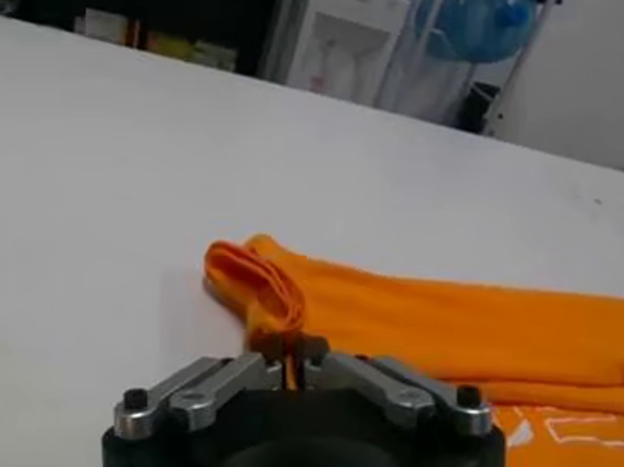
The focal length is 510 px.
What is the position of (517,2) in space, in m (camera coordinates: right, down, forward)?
(0.578, -0.657, 1.471)

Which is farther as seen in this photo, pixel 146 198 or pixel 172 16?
pixel 172 16

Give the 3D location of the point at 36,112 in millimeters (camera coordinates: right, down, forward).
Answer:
(-215, -94, 369)

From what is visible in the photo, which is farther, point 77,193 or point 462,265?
point 462,265

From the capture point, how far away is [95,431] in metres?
0.182

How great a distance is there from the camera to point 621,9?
78.40 inches

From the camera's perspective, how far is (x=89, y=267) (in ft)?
0.825

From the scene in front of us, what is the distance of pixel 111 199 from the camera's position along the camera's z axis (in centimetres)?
30.6

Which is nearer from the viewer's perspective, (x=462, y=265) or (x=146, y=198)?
(x=146, y=198)

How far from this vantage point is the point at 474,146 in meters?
0.640

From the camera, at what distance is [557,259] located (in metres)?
0.436

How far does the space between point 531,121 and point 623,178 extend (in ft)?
5.236

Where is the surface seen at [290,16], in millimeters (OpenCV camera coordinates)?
(-74, -715, 1637)

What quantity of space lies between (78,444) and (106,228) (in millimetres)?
137

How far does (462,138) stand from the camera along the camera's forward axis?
2.151ft

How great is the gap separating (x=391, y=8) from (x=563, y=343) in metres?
1.383

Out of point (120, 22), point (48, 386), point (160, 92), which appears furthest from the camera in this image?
point (120, 22)

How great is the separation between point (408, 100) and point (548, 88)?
0.575 meters

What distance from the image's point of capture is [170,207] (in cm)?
32.1

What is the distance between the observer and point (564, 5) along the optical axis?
1950 mm

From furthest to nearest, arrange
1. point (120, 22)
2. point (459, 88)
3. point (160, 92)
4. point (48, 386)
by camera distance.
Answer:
point (459, 88)
point (120, 22)
point (160, 92)
point (48, 386)

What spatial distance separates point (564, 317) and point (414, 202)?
6.16 inches

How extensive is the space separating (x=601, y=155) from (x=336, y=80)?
140.0 cm
